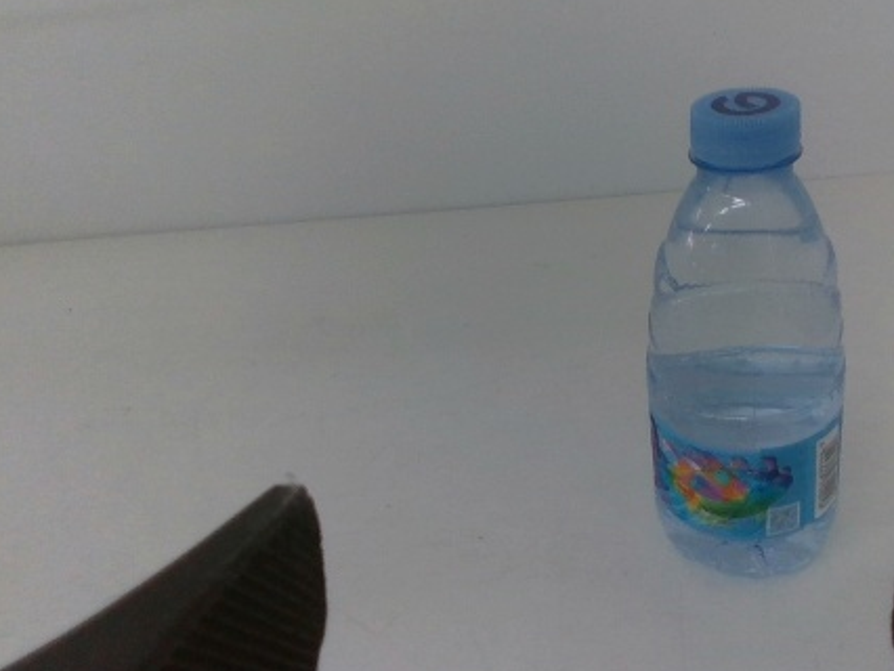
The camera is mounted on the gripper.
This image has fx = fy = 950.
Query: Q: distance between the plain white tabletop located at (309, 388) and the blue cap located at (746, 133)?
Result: About 28.7 cm.
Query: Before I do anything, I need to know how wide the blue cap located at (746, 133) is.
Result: Around 2.9 cm, I'd say.
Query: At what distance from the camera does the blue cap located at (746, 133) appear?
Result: I'd estimate 25.1 cm.
